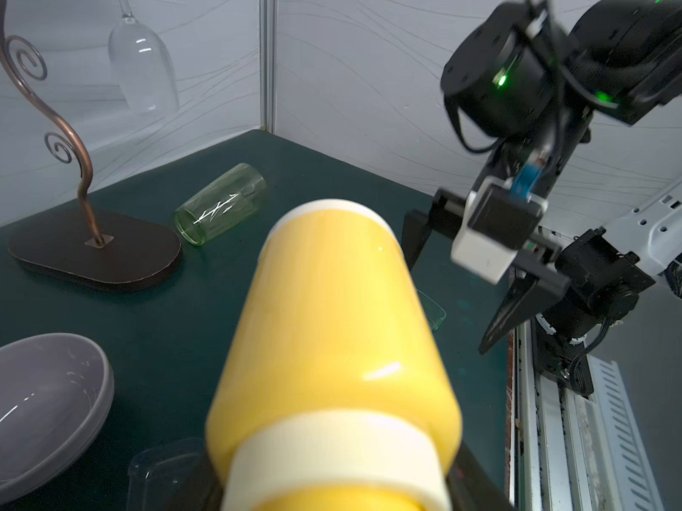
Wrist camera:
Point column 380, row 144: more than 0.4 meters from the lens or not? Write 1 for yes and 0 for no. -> 1
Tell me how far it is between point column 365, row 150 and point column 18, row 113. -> About 0.642 meters
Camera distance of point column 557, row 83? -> About 0.194 meters
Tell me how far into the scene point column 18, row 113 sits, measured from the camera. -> About 0.393 meters
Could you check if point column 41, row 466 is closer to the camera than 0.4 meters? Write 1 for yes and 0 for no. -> 1
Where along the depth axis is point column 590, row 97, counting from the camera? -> About 0.204 meters
